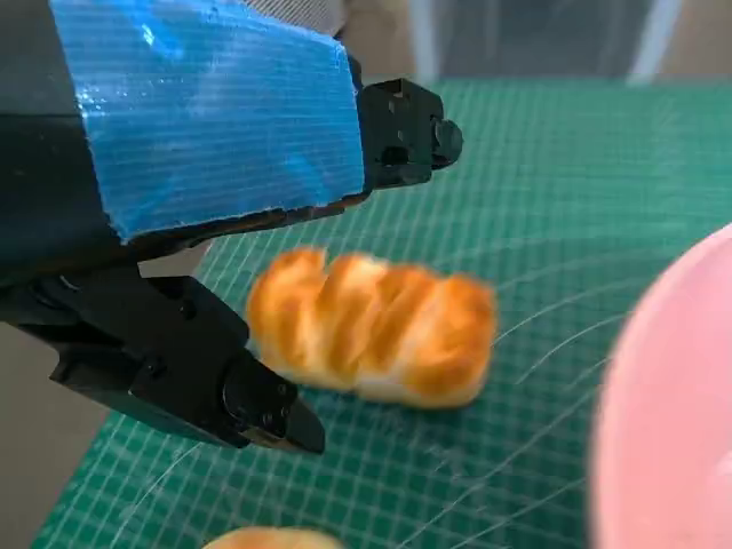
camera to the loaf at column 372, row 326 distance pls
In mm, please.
179 millimetres

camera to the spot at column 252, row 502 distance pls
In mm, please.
191 millimetres

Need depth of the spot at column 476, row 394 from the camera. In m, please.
0.185 metres

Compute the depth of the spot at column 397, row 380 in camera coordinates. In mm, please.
175 millimetres

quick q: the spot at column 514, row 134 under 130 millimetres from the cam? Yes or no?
no

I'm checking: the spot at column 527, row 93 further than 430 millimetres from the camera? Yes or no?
no

